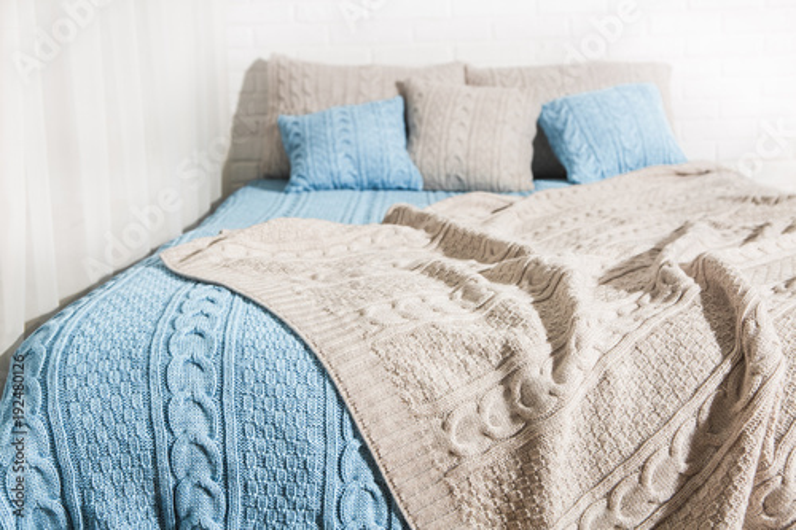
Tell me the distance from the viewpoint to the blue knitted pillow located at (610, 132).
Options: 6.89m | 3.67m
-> 3.67m
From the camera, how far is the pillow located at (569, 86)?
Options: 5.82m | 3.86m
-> 3.86m
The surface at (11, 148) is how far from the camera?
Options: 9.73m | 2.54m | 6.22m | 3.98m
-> 2.54m
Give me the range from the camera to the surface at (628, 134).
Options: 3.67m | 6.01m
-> 3.67m
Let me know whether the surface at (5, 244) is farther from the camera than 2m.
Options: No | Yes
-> Yes
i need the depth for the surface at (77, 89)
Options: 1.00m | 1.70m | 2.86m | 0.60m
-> 2.86m
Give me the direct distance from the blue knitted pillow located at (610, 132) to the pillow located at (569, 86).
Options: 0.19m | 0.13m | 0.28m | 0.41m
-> 0.28m
